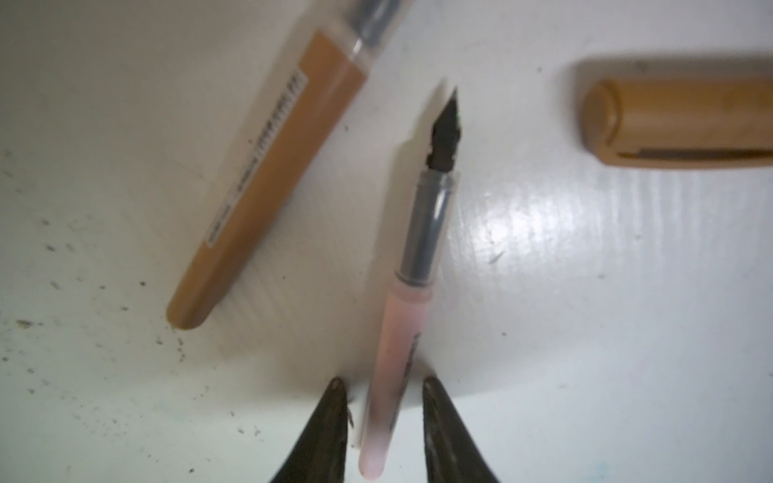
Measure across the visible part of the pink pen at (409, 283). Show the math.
Physical span ≈ 1.1 cm
Edges: (393, 280), (432, 289)
Span in the image = √((432 - 393)² + (289 - 280)²) = 40 px
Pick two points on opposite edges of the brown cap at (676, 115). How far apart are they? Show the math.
Physical span ≈ 1.8 cm
Edges: (676, 78), (676, 167)
Span in the image = 167 - 78 = 89 px
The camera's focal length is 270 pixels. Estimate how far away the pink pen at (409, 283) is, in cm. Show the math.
Distance = focal length × physical span / span in the image = 270 × 1.1 / 40 = 7.4 cm
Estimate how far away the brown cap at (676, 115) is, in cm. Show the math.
Distance = focal length × physical span / span in the image = 270 × 1.8 / 89 = 5.5 cm
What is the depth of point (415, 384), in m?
0.093
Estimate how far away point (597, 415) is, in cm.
9.6
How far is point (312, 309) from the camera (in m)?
0.082
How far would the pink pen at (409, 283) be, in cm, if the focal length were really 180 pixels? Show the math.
Distance = focal length × physical span / span in the image = 180 × 1.1 / 40 = 5.0 cm
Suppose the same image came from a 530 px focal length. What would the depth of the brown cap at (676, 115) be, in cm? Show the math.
Distance = focal length × physical span / span in the image = 530 × 1.8 / 89 = 10.7 cm
